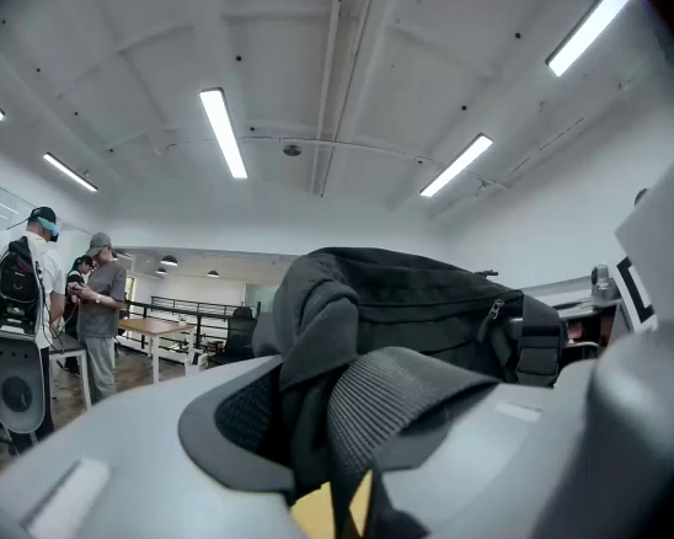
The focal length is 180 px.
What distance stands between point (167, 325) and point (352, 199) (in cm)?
396.1

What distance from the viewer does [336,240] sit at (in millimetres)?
3388

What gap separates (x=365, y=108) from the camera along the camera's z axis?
1887 mm

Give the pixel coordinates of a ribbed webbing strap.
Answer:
(400, 404)

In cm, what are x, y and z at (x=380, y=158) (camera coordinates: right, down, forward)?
(73.2, -177.2, 269.5)

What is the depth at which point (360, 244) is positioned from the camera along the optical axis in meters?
3.484

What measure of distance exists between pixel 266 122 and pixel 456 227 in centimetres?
402.3

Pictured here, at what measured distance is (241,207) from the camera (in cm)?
308.6

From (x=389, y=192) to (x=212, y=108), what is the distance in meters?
3.288

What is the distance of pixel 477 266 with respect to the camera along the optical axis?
3.039m

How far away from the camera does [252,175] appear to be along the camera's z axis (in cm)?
306.0

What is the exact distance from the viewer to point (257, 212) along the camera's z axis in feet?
10.315

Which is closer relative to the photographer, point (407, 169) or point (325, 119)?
point (325, 119)

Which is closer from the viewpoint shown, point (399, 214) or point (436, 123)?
point (436, 123)

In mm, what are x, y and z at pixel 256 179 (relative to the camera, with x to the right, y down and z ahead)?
(-1537, -1778, 3170)

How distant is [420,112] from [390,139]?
1.866 feet

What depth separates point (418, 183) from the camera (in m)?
3.175
